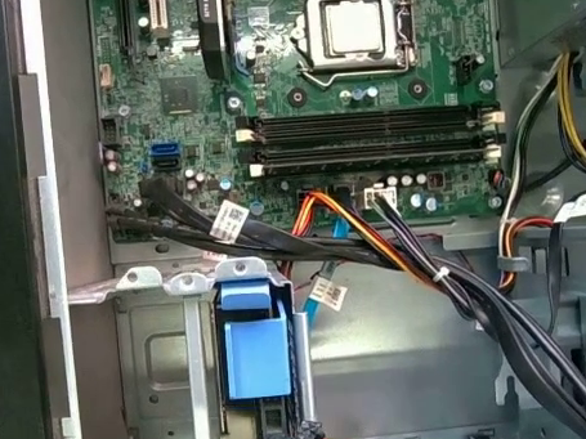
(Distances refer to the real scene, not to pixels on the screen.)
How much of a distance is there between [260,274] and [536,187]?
242 mm

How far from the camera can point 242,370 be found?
16.8cm

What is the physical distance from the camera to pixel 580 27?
0.287 metres

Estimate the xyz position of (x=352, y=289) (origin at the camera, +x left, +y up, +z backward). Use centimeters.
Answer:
(-3.9, -4.6, -33.5)

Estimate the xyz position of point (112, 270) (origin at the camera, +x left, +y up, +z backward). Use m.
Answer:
(0.111, -0.032, -0.307)

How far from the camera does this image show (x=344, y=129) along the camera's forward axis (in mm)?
313

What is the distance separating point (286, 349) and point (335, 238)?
0.346ft

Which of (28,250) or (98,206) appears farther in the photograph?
(98,206)

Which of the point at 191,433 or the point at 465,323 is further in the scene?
the point at 465,323

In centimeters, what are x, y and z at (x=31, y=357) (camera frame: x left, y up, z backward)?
(7.9, -4.1, -14.6)

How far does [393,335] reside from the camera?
337 millimetres

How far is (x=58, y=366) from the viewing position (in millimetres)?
152

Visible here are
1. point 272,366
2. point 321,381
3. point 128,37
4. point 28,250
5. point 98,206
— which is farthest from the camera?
point 321,381

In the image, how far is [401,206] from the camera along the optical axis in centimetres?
32.0

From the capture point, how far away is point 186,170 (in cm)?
30.7

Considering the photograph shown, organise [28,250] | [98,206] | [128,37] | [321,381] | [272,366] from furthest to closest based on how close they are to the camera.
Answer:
[321,381] > [128,37] > [98,206] > [272,366] > [28,250]

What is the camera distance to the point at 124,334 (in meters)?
0.313

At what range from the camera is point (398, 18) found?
0.327 metres

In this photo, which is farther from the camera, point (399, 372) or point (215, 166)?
point (399, 372)

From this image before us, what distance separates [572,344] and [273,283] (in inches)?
10.04

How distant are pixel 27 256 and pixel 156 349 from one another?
183 mm

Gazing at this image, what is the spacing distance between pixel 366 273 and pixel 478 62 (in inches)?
5.83
